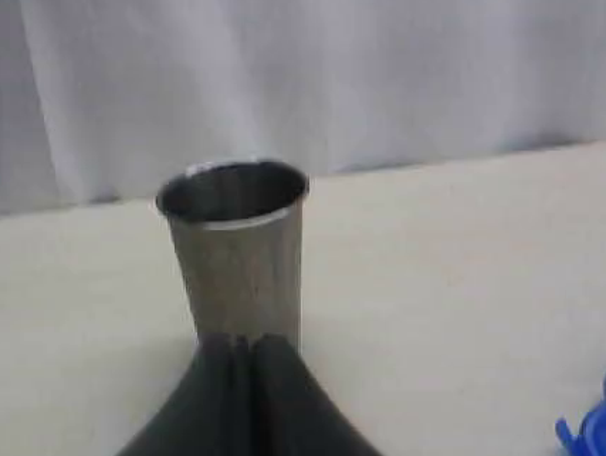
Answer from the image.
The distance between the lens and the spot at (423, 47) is 26.6 in.
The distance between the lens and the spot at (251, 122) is 26.7 in.
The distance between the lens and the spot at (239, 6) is 24.6 in.
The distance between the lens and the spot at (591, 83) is 28.4 in.
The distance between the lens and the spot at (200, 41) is 24.8 in.
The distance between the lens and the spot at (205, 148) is 26.8 in.
